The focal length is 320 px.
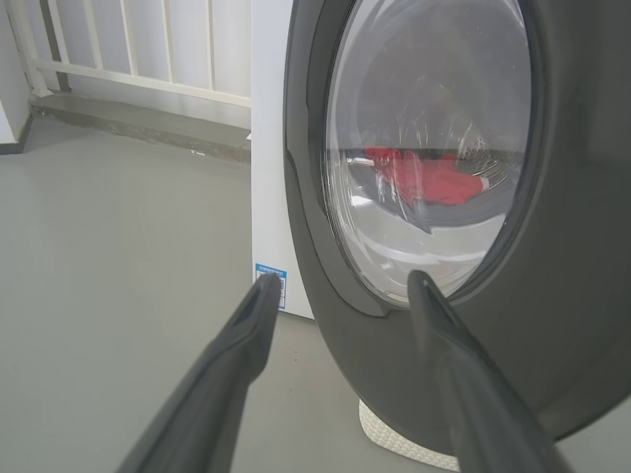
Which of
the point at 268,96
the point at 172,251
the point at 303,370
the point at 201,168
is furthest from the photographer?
the point at 201,168

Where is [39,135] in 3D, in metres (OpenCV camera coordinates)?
(-1.145, -0.419, 1.373)

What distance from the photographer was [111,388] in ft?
1.80

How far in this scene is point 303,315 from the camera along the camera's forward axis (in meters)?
0.69

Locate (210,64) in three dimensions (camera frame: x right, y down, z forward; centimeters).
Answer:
(-38.8, -63.4, 119.1)

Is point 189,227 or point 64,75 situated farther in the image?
point 64,75

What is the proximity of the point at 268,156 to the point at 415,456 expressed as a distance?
1.659 feet

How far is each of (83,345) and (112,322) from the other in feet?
0.20

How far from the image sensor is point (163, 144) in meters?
1.36

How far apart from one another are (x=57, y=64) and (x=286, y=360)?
61.79 inches

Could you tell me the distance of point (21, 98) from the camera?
1.29 m

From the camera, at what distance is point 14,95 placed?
124.2 centimetres

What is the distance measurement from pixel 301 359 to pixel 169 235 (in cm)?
52.2

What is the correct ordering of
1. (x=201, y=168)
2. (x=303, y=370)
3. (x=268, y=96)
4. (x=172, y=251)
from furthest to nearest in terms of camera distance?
(x=201, y=168), (x=172, y=251), (x=303, y=370), (x=268, y=96)

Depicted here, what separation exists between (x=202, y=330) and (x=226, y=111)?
99.4 centimetres

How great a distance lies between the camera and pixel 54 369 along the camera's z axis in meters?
0.57

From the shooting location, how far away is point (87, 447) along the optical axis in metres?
0.47

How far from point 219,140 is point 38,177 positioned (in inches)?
23.42

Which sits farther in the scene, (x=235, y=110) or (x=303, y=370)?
(x=235, y=110)

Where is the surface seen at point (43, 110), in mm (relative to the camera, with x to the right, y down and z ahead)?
(-1170, -545, 1417)

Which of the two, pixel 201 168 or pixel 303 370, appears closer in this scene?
pixel 303 370

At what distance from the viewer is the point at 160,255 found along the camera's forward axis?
2.739 ft

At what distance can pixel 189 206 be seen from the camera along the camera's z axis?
1030mm
